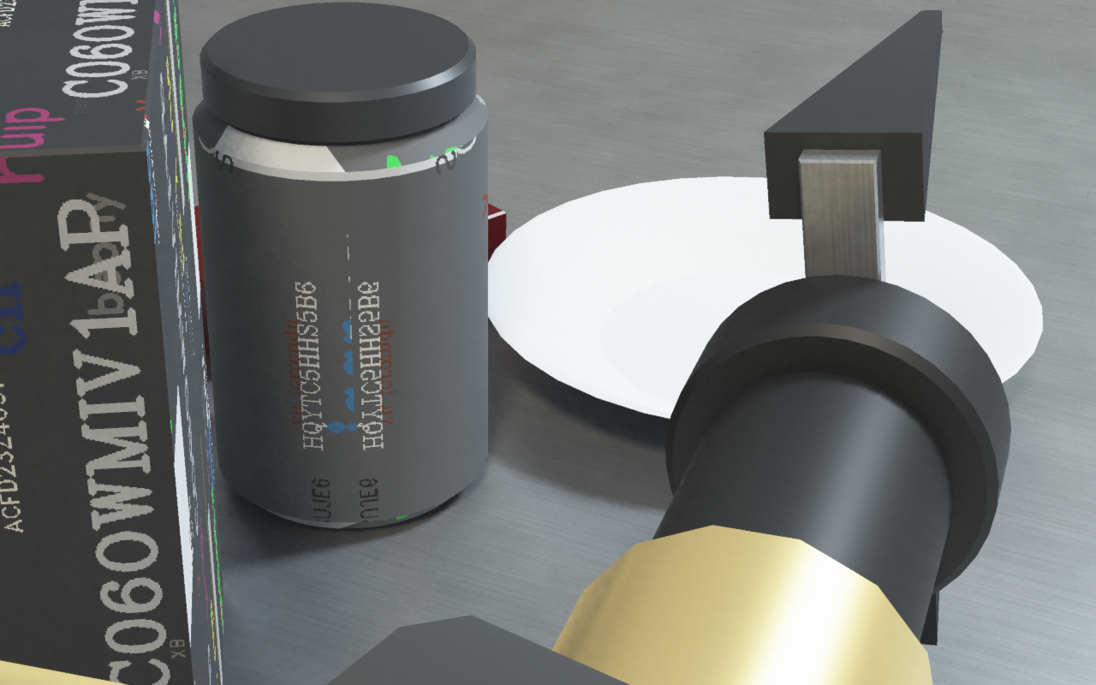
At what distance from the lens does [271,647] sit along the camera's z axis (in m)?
0.519

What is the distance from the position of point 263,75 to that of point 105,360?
0.627ft

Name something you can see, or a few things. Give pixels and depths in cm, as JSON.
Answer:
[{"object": "jar", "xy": [345, 259], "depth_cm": 52.1}]

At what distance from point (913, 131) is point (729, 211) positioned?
0.368 metres

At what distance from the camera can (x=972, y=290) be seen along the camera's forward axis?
2.206 ft

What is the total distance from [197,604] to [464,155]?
17.1cm

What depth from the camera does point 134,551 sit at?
0.356 meters

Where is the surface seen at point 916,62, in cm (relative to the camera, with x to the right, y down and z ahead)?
(7.7, -5.8, 41.1)

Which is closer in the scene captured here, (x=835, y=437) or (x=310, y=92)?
(x=835, y=437)

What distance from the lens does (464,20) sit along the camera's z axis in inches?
37.61

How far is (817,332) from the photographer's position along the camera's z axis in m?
0.347

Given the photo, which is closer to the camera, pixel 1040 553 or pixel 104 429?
pixel 104 429

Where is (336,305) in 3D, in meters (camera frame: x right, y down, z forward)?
(-0.056, -0.010, 0.528)

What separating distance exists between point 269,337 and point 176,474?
0.605 ft

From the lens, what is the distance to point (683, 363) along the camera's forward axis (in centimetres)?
65.0

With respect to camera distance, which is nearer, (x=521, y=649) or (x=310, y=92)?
(x=521, y=649)

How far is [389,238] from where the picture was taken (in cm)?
52.1

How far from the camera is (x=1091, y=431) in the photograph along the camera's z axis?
62.3 centimetres
